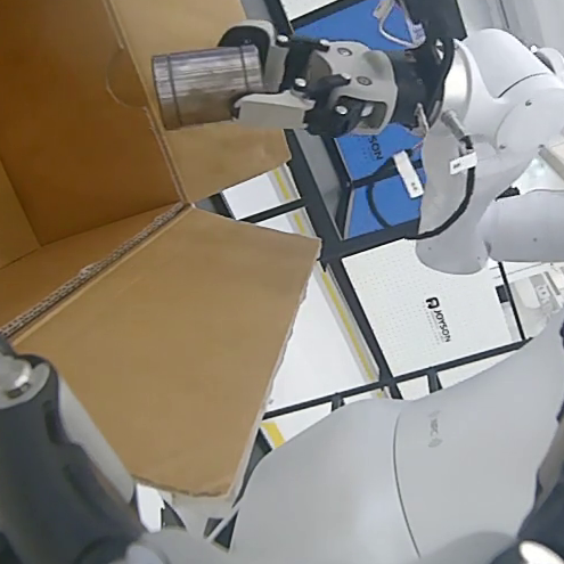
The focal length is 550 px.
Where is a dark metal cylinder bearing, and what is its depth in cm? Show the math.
Position in the image: (197, 91)
Opposite edges: (156, 93), (261, 78)
Span in pixels = sqrt((261 - 156)**2 + (93 - 78)**2) = 106 px
Real span ~ 6.9 cm
Depth = focal length * real span / span in pixels = 550 * 6.9 / 106 = 35.8 cm
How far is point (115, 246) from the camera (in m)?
0.369
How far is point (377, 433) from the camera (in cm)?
49.9
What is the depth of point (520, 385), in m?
0.448
